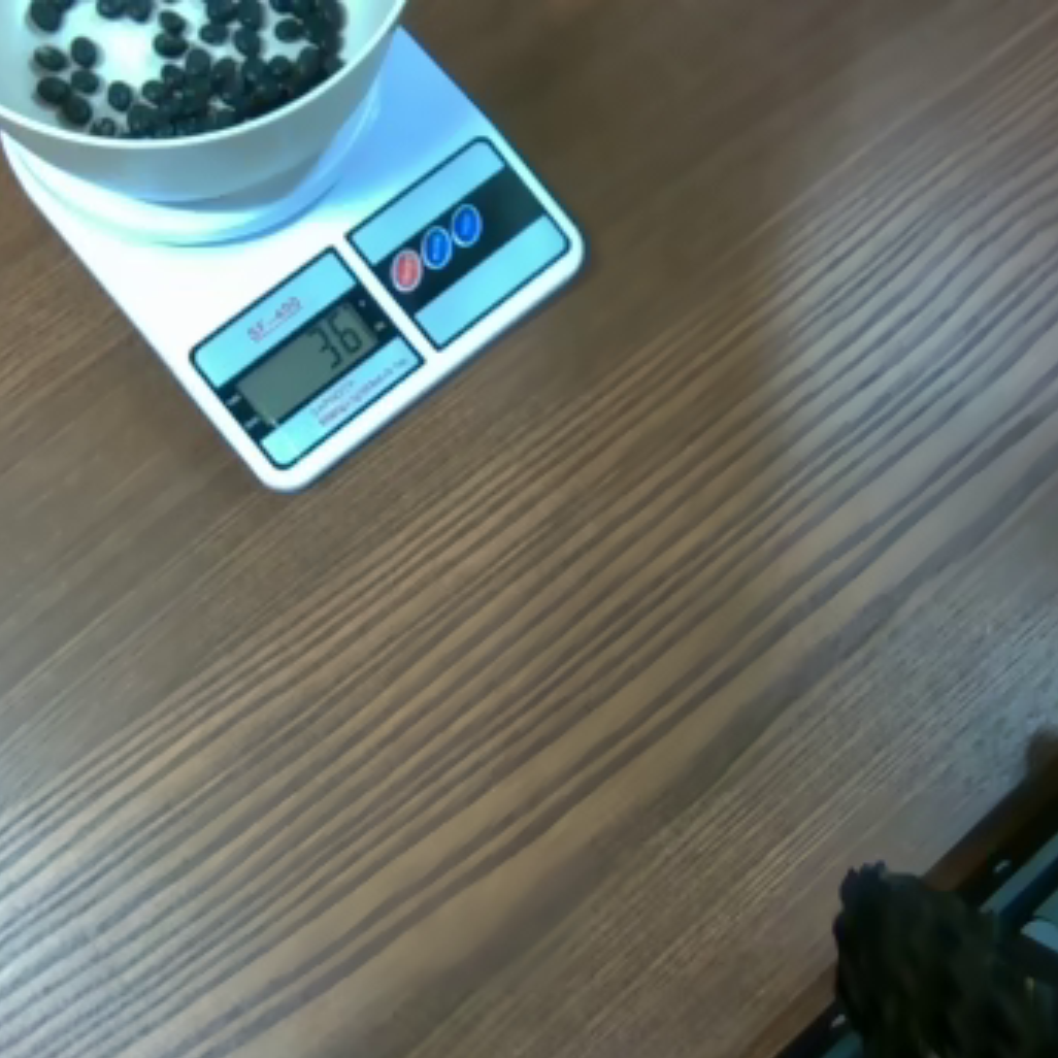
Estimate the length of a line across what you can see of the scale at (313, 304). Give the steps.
Real size ≈ 15.0 cm
Edge pixels: (138, 326), (447, 78)
Apparent size = sqrt((447 - 138)^2 + (326 - 78)^2) = 396 px
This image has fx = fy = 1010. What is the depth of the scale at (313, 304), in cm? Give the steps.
Distance = focal length * real size / apparent size = 1010 * 15.0 / 396 = 38.3 cm
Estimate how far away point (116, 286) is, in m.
0.360
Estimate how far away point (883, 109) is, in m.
0.407
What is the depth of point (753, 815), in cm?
35.9
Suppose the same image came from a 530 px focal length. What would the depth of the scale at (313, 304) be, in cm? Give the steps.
Distance = focal length * real size / apparent size = 530 * 15.0 / 396 = 20.1 cm
